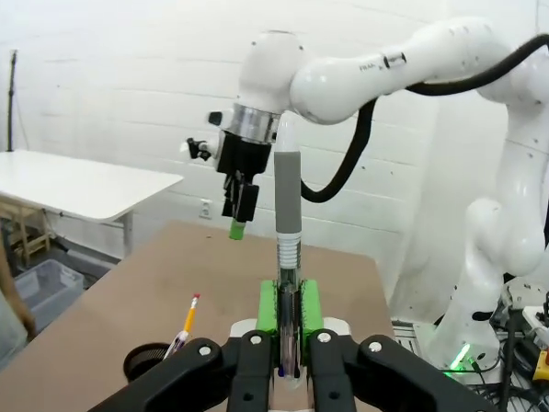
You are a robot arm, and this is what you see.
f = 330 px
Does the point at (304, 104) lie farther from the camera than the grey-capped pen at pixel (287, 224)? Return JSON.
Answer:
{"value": true}
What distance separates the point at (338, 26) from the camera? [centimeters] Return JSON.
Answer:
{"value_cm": 150.5}
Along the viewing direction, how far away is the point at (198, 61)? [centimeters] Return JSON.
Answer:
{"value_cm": 165.5}
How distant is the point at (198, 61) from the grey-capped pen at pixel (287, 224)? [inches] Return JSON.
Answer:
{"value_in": 69.9}
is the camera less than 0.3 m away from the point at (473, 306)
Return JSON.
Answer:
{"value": false}
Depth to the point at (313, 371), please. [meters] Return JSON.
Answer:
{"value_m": 0.087}
